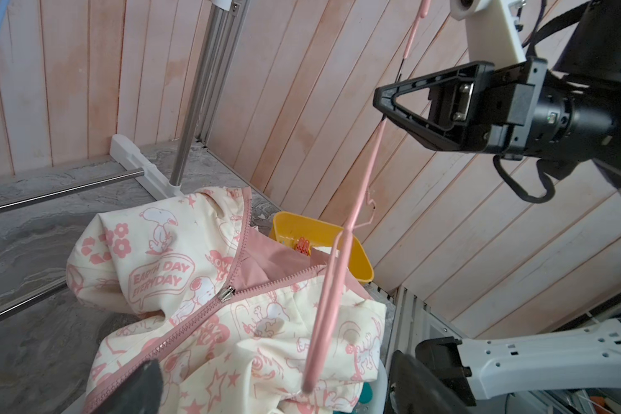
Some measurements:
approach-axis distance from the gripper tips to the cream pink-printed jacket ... 6 inches.
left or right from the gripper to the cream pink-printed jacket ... Left.
